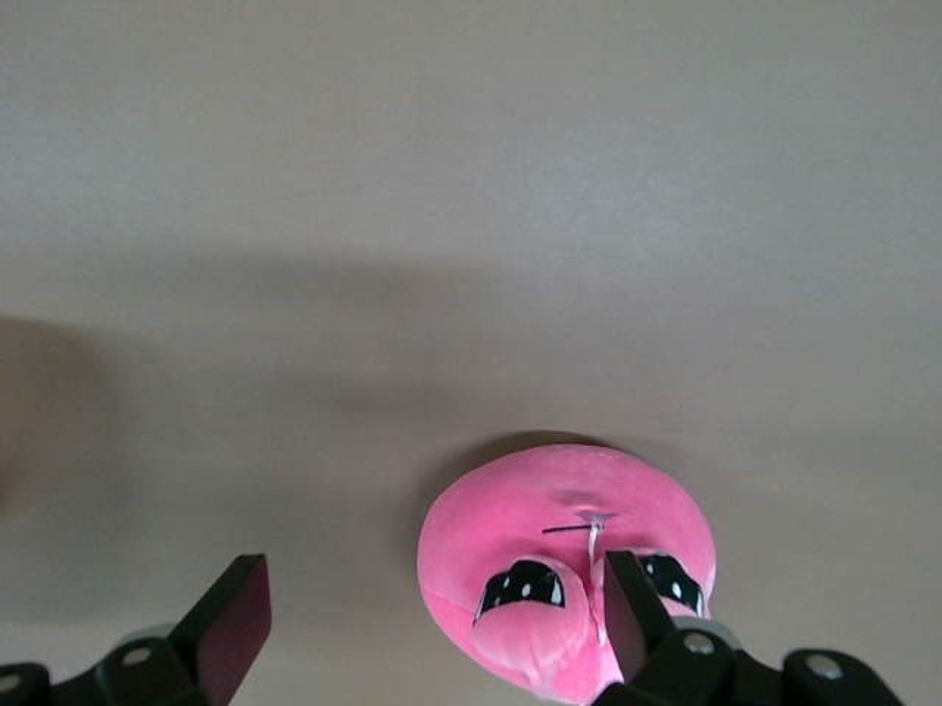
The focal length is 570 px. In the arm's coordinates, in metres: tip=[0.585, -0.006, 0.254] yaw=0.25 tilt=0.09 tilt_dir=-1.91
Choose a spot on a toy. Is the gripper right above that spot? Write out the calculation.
Toy: pixel (567, 568)
Where the gripper would land: (473, 370)
Offset right in the image: about 0.052 m
Offset up in the image: about -0.069 m
Image right, in the arm's axes = (cos(yaw), sin(yaw)) = (cos(0.25), sin(0.25)) = (0.969, 0.247)
Image up, in the arm's axes = (-sin(yaw), cos(yaw)) = (-0.247, 0.969)
Move = offset right * image right + offset up * image up = 0.052 * (0.969, 0.247) + (-0.069) * (-0.247, 0.969) = (0.067, -0.054) m
New position = tip + move = (0.585, -0.006) + (0.067, -0.054) = (0.652, -0.060) m
Length of the move = sqrt(0.067^2 + (-0.054)^2) = 0.086 m
Lined up (within 0.02 m)? 0.086 >= 0.02, so no
